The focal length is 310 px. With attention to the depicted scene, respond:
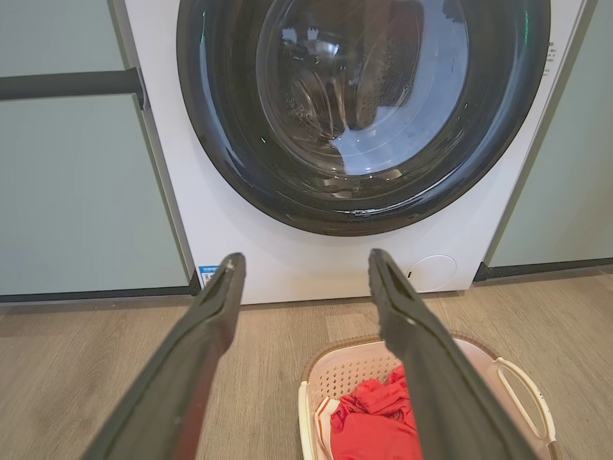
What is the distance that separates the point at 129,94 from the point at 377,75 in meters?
0.35

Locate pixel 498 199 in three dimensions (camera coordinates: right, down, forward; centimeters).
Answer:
(36.0, -5.8, 57.0)

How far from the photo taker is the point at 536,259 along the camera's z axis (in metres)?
0.70

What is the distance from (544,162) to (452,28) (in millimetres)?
319

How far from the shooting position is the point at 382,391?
1.594 ft

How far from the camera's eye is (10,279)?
2.039 feet

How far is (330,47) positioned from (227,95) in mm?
157

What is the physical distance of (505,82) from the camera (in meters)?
0.42

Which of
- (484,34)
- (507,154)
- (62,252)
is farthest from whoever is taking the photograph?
(62,252)

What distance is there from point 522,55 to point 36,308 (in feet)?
3.52

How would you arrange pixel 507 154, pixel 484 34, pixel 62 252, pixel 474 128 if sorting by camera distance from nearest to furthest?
pixel 484 34 < pixel 474 128 < pixel 507 154 < pixel 62 252

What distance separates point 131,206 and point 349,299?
490 mm

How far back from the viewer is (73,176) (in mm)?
495

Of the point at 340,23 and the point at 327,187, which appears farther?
the point at 327,187

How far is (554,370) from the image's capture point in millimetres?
588

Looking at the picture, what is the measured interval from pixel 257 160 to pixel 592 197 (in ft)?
2.23

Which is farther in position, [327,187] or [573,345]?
[573,345]

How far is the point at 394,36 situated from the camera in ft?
1.36

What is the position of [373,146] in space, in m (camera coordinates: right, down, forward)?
(0.110, -0.136, 0.504)

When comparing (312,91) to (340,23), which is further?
(312,91)

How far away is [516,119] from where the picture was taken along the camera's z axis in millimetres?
436

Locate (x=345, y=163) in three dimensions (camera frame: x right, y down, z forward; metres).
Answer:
(0.065, -0.109, 0.510)

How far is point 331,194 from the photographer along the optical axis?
51.4 centimetres
